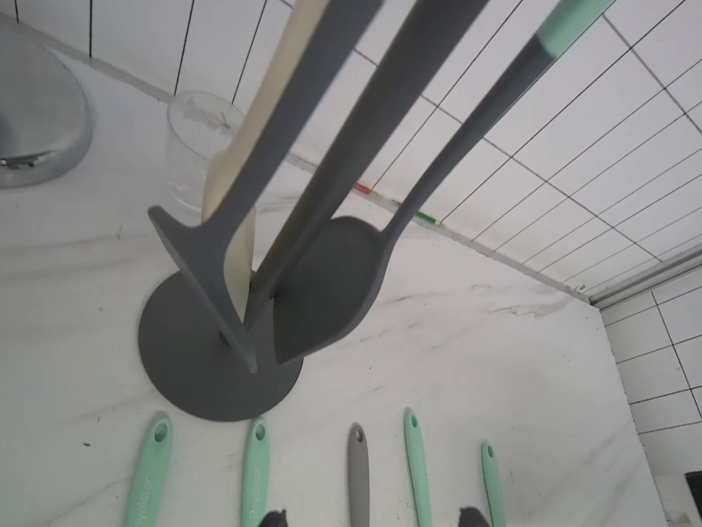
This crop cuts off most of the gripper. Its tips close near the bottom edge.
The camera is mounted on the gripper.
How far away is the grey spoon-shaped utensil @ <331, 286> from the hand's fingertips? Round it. 15 cm.
